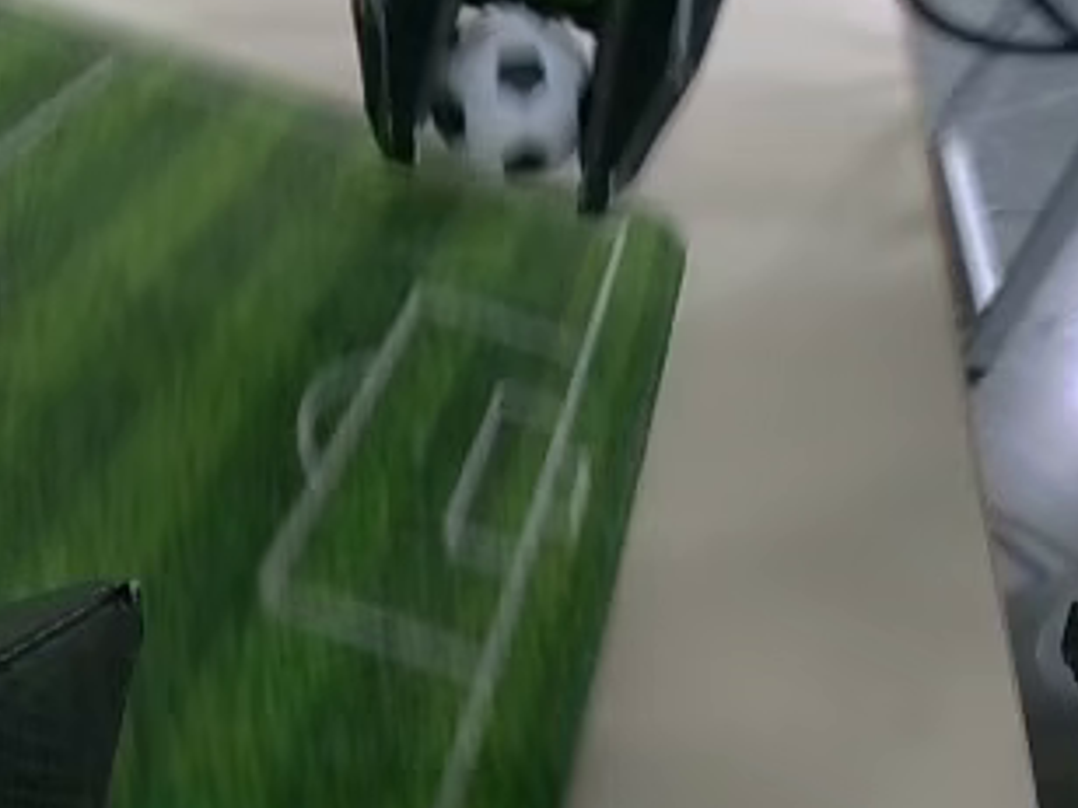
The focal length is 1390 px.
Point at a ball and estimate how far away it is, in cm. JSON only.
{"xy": [509, 110], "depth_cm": 24.9}
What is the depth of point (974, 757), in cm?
19.3
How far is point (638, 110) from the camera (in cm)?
22.0
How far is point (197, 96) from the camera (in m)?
0.274
